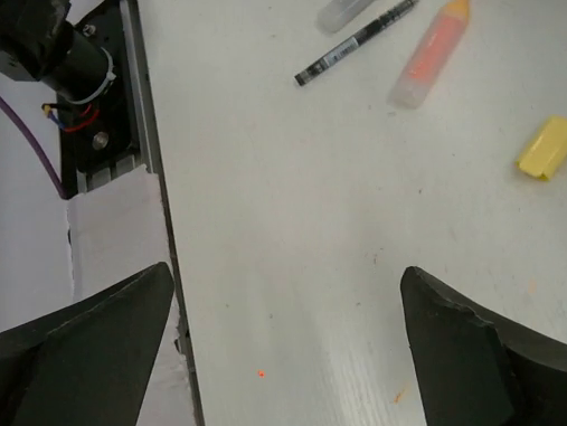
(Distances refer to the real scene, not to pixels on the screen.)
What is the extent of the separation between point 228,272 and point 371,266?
11.4 cm

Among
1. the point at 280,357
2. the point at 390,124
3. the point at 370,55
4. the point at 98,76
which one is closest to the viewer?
the point at 280,357

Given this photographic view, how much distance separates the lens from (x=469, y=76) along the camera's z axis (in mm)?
316

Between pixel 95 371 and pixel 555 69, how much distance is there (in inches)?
12.91

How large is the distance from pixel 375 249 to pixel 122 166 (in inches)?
10.29

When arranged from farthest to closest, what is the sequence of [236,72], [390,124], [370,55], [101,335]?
[236,72], [370,55], [390,124], [101,335]

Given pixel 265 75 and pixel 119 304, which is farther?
pixel 265 75

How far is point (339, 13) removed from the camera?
0.368 meters

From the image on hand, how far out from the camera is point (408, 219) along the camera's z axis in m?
0.301

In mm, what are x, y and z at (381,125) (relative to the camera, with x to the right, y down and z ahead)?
(75, -66, 332)

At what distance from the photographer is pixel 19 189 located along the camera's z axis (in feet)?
1.594

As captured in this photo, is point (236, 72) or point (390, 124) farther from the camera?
point (236, 72)

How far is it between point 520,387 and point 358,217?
25.0cm

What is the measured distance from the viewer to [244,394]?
309 mm

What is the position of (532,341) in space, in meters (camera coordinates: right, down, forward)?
(0.049, 0.025, 0.082)

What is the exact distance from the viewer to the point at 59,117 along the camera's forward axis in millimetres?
483

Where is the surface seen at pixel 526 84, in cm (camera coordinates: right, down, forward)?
(16.9, -8.9, 29.7)

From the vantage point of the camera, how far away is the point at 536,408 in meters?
0.064

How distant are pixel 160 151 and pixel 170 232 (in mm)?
85

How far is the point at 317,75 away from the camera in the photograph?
370 mm

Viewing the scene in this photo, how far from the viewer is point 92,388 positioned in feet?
0.319

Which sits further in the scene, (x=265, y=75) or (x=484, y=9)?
(x=265, y=75)

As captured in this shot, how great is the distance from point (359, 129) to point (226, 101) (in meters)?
0.132
